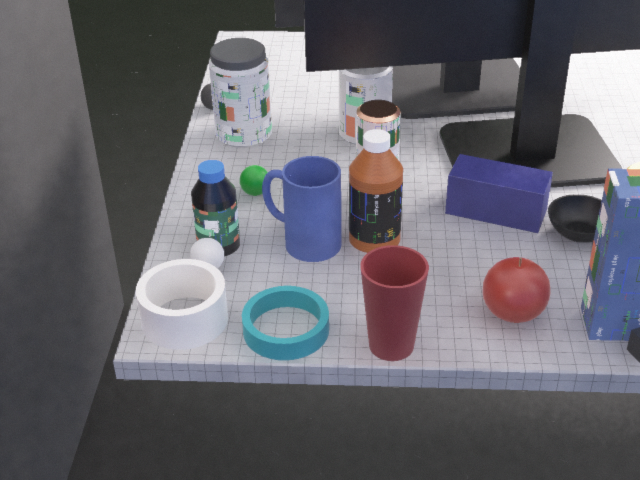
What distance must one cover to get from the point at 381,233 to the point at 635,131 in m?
0.465

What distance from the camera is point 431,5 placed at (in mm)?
1168

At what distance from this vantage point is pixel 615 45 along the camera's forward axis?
1229 millimetres

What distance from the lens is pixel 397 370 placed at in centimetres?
99.9

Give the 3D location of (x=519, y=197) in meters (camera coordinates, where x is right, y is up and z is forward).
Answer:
(0.240, 0.051, 1.156)

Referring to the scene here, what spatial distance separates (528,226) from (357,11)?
334 mm

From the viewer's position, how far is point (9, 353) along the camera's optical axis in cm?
140.9

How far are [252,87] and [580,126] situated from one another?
466mm

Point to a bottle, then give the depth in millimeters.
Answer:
[375,194], 1098 millimeters

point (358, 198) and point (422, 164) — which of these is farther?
point (422, 164)

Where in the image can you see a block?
(498,193)

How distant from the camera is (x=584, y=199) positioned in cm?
119.0

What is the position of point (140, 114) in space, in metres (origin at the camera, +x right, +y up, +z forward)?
(-0.507, 0.354, 2.715)

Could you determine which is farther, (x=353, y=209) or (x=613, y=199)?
(x=353, y=209)

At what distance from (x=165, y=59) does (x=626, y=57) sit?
5.765 ft

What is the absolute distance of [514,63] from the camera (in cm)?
151.5

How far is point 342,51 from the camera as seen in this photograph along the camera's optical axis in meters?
1.191

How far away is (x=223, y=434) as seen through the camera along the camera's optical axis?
176.7cm

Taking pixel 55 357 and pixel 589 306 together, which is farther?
pixel 55 357
